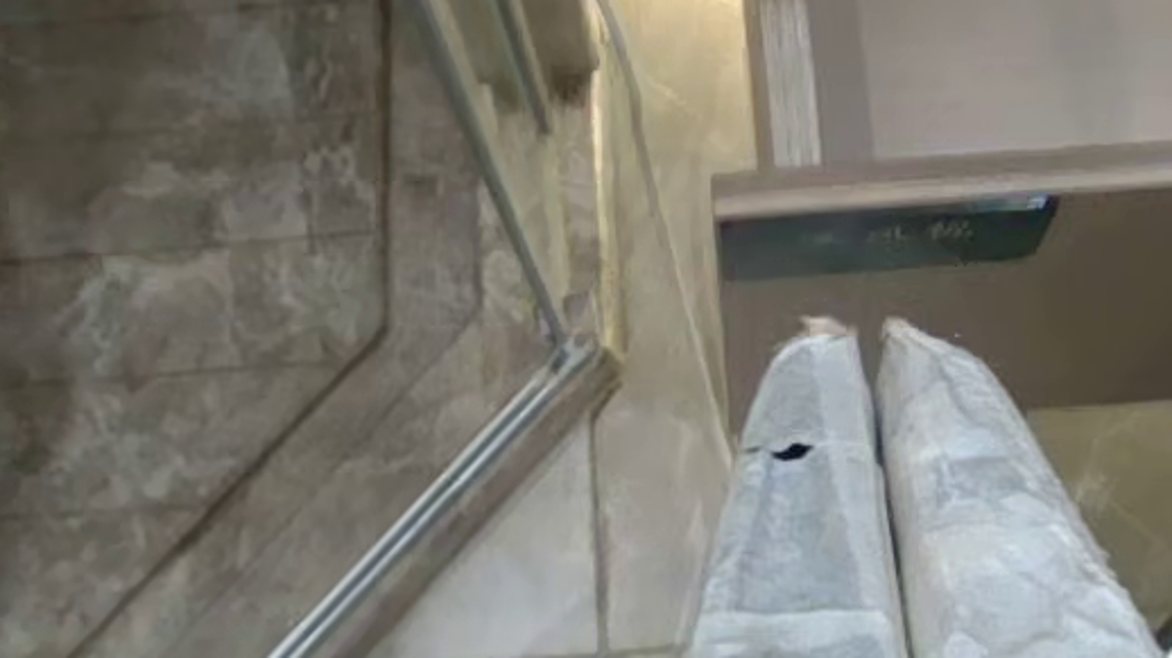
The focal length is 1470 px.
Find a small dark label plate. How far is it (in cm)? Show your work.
Location: (885, 236)
Opposite edges: (717, 251), (1053, 225)
Span in the image = √((1053 - 717)² + (251 - 225)²) = 337 px
True span ≈ 9.3 cm
Depth = focal length · true span / span in the image = 1470 · 9.3 / 337 = 40.6 cm
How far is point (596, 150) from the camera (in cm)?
82.6
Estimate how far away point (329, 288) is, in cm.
80.7
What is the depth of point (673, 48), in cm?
88.4
